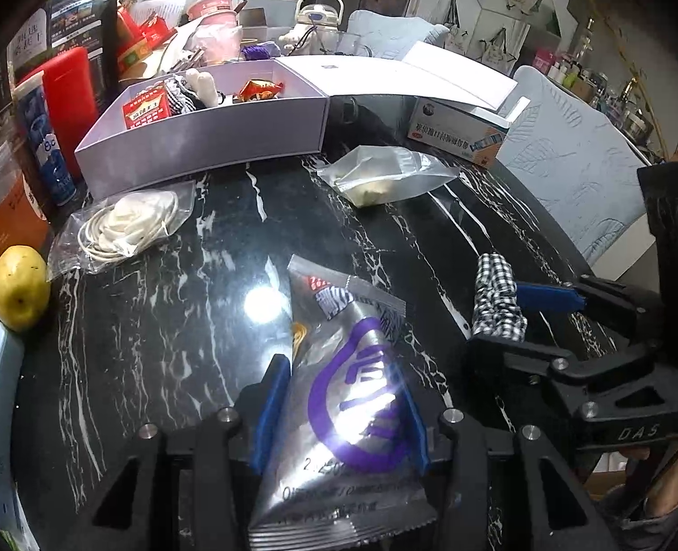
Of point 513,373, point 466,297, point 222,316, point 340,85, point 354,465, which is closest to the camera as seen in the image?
point 354,465

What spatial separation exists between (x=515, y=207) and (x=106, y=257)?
38.7cm

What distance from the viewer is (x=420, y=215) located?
0.697 ft

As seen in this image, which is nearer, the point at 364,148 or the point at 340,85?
the point at 364,148

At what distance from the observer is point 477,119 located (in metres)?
0.259

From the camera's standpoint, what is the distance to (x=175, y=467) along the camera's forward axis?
0.057 meters

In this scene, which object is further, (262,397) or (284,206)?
(284,206)

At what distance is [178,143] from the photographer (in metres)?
0.174

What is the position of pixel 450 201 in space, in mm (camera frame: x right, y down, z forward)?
(104, -71, 236)

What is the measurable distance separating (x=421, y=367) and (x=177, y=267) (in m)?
0.154

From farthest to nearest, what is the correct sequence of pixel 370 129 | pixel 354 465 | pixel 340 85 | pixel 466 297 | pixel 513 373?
pixel 370 129
pixel 340 85
pixel 466 297
pixel 513 373
pixel 354 465

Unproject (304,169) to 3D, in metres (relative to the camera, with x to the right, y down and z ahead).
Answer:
(-0.029, -0.091, 0.224)

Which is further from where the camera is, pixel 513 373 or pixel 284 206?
pixel 284 206

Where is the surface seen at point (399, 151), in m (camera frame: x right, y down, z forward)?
(0.044, -0.092, 0.185)

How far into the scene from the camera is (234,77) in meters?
0.303

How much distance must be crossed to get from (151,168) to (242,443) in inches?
8.69

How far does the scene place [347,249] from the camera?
177mm

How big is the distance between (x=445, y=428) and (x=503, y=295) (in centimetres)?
10.5

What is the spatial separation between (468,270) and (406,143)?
190mm

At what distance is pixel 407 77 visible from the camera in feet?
0.890

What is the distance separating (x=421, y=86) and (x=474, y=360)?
289 millimetres

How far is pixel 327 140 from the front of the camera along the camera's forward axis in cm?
26.4

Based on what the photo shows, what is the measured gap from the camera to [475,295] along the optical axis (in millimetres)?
162
